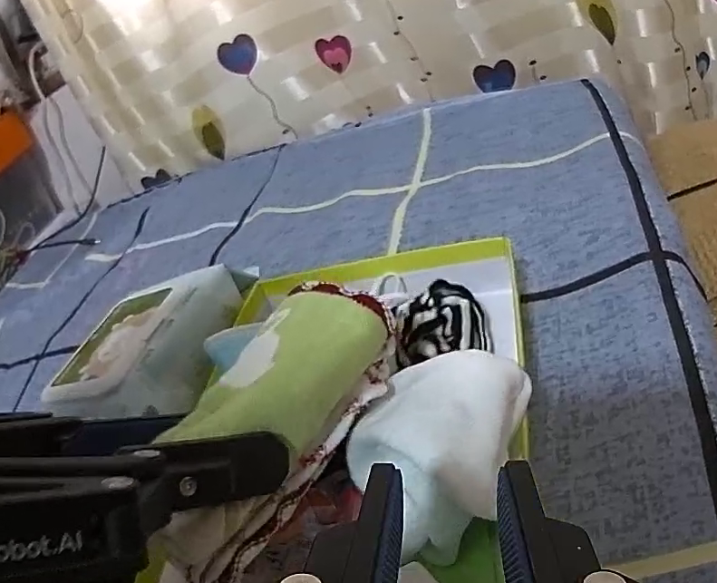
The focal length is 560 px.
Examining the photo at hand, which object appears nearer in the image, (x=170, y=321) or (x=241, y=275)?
(x=170, y=321)

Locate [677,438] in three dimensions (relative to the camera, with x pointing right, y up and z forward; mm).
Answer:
(119, -54, 179)

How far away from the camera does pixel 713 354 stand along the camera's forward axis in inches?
8.07

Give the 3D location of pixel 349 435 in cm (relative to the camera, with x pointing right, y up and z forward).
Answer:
(-0.4, -5.1, 19.2)

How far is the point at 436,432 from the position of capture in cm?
17.2

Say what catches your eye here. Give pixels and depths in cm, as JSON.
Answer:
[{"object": "black-and-white striped cloth", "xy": [446, 314], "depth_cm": 26.7}]

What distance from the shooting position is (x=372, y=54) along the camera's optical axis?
0.630m

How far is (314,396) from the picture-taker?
187mm

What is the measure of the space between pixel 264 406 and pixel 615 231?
215 mm

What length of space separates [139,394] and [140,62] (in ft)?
1.814

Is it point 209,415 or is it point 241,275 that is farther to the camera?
point 241,275

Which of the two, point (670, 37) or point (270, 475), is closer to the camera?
point (270, 475)

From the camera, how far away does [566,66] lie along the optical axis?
57.0 cm

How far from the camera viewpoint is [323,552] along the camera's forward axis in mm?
88

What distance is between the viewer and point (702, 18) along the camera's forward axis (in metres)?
0.481

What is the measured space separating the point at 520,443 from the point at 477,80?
19.87 inches

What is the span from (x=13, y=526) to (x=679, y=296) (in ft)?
0.869

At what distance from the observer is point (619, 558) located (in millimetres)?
161
